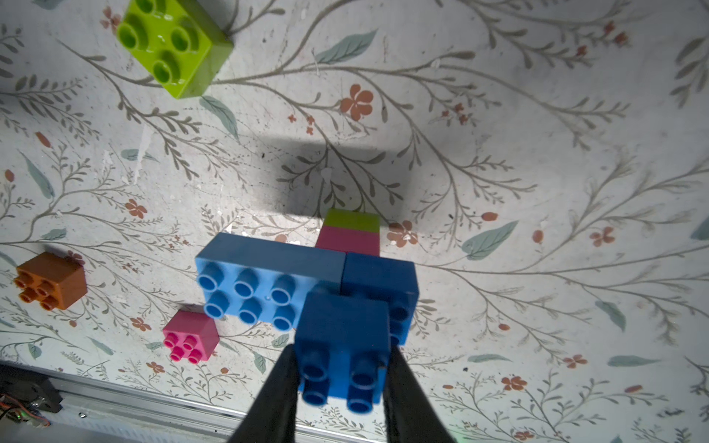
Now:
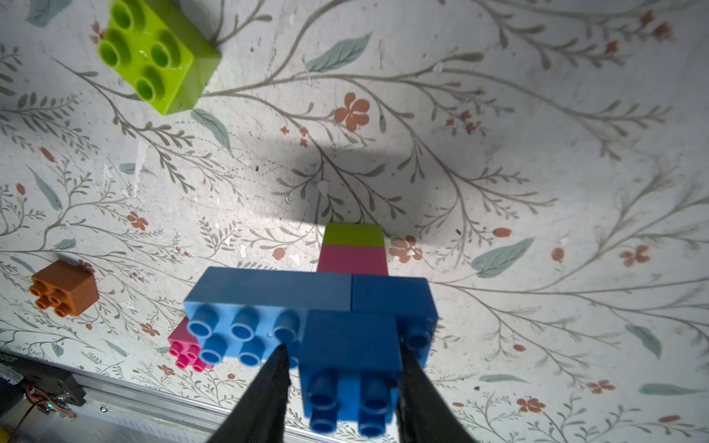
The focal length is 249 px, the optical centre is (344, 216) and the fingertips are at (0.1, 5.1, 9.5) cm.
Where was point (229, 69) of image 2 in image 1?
[240, 58]
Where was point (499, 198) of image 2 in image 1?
[487, 184]
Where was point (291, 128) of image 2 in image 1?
[298, 116]
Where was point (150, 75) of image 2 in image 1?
[167, 58]
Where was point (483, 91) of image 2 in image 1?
[474, 86]
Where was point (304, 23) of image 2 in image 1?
[315, 18]
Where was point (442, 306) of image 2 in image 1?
[434, 289]
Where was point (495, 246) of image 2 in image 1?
[483, 229]
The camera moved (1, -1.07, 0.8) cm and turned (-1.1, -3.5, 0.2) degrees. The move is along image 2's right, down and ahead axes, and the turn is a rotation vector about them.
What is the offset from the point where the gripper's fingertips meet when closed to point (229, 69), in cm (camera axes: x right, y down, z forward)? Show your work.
In image 1: (240, 58)
Lens distortion: small
With the camera's turn undone = (240, 58) rotated by (1.1, 3.5, -0.2) degrees = (256, 55)
Disparity in x = 256 - 229 = 27 px
Pixels from centre = 256 - 344 = -88 px
Depth = (focal length * move right - pixels from centre * move ahead) / disparity = (249 * 1 - (-88) * 0.8) / 27 = (249 - (-70.4)) / 27 = 319.4 / 27 = 11.8 cm
Right of the camera: about -5.5 cm
Down from the camera: about -6.5 cm
Offset = (right, down, depth) - fingertips = (-5.5, -6.5, 11.8) - (0.1, 5.1, 9.5) = (-5.6, -11.6, 2.3) cm
If I closed now, would that point be between the fingertips? no
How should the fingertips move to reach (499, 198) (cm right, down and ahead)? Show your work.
In image 1: (487, 184)
Lens distortion: small
With the camera's turn undone = (487, 184) rotated by (1.1, 3.5, -0.2) degrees = (508, 177)
Disparity in y = 177 - 198 = -21 px
Pixels from centre = 177 - 216 = -39 px
Depth = (focal length * move down - pixels from centre * move ahead) / disparity = (249 * (-1.07) - (-39) * 0.8) / (-21) = (-266.43 - (-31.2)) / (-21) = -235.23 / (-21) = 11.2 cm
Right of the camera = (x - centre x) * depth / focal length = (499 - 344) * 11.2 / 249 = 7.0 cm
Down from the camera = (y - centre y) * depth / focal length = (198 - 216) * 11.2 / 249 = -0.8 cm
Offset = (right, down, depth) - fingertips = (7.0, -0.8, 11.2) - (0.1, 5.1, 9.5) = (6.9, -5.9, 1.7) cm
If I closed now, would that point be between the fingertips? no
